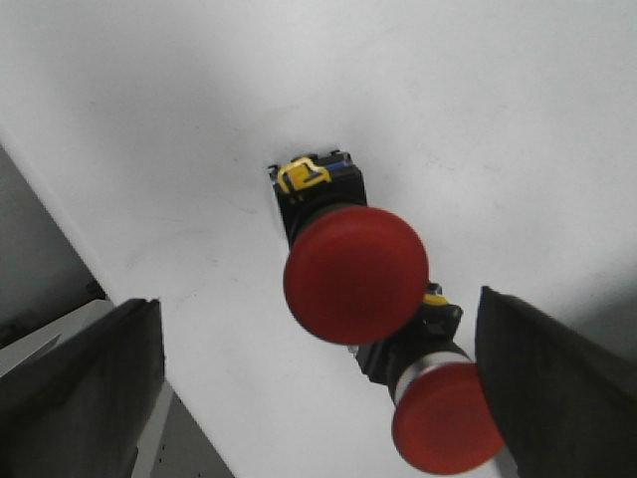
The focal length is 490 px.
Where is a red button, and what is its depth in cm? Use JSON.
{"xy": [356, 269], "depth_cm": 12.2}
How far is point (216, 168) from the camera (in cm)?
18.5
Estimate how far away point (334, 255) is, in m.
0.121
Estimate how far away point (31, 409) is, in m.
0.064
